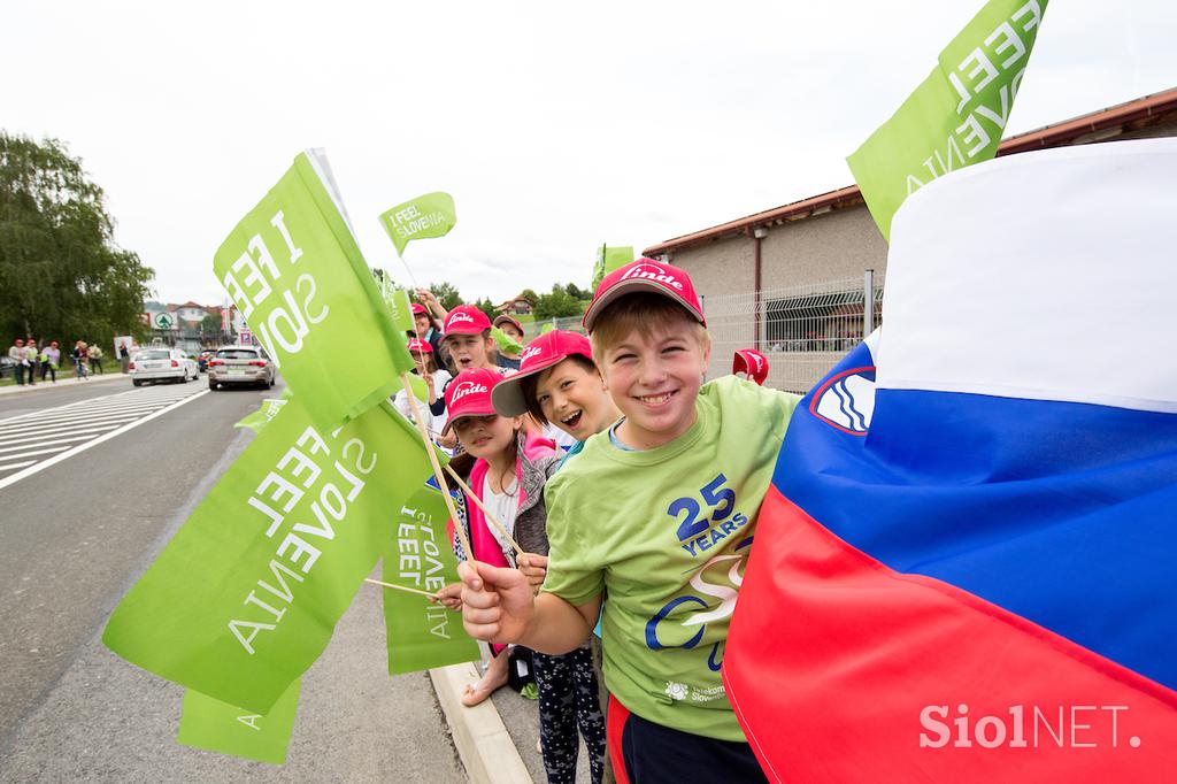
> the boy in green t-shirt how wide
Answer in mm.
443 mm
> Estimate depth: the boy in green t-shirt. Answer in mm.
The camera is 1107 mm from the boy in green t-shirt.
> Is the pink baseball cap at <644, 282> or the small green hand flag at <424, 573> the nearer one?
The pink baseball cap is closer.
